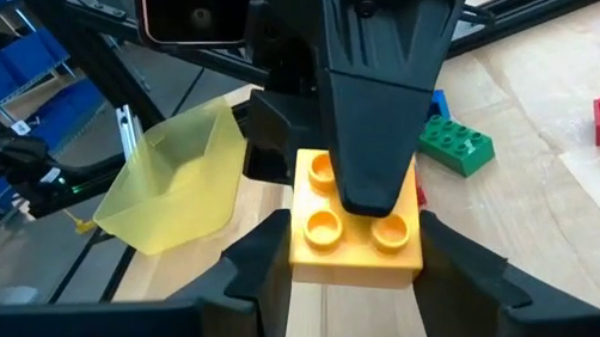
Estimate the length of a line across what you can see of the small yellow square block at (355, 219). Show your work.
Actual size: about 3.1 cm
Endpoints: (292, 214), (419, 224)
Apparent size = sqrt((419 - 292)^2 + (224 - 214)^2) = 127 px
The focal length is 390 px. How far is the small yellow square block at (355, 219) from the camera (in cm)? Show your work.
Distance from the camera = focal length * actual size / apparent size = 390 * 3.1 / 127 = 9.5 cm
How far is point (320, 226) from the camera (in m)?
0.091
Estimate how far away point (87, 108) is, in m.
3.622
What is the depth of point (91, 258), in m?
2.139
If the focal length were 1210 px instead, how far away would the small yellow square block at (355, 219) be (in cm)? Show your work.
Distance from the camera = focal length * actual size / apparent size = 1210 * 3.1 / 127 = 29.5 cm
